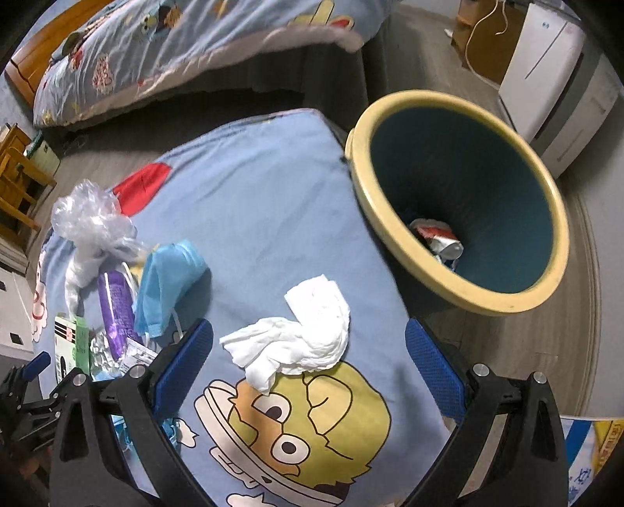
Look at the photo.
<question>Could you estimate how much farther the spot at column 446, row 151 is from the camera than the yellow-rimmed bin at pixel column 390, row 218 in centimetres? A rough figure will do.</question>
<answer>about 12 cm</answer>
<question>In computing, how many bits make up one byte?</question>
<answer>Eight</answer>
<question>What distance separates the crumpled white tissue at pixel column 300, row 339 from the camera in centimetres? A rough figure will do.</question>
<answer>about 15 cm</answer>
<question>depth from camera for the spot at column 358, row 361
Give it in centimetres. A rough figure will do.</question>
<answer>about 15 cm</answer>
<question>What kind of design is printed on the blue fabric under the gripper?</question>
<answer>A cartoon character's face</answer>
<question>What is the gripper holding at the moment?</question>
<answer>Nothing, its jaws are open</answer>
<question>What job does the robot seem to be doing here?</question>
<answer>Clearing trash into a bin</answer>
